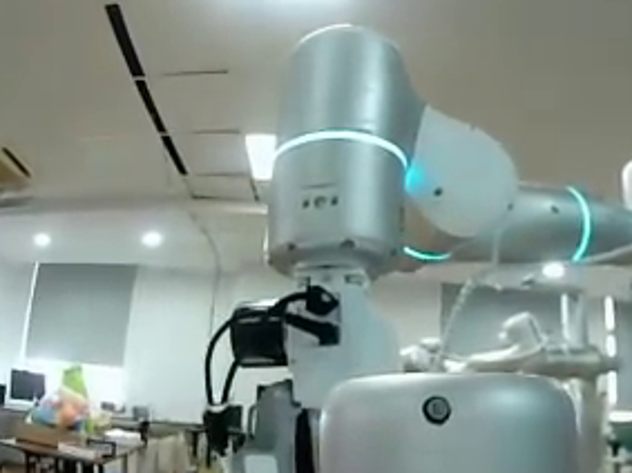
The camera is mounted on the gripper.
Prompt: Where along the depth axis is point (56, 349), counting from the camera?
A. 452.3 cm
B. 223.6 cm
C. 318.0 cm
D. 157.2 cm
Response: A

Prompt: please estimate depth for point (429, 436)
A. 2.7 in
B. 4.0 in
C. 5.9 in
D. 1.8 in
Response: A

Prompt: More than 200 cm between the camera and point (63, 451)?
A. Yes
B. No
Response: B

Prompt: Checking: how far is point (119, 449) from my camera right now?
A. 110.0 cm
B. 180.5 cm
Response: B

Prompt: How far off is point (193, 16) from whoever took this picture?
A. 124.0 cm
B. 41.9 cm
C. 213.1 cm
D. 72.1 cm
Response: C

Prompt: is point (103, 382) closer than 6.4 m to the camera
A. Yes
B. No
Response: A

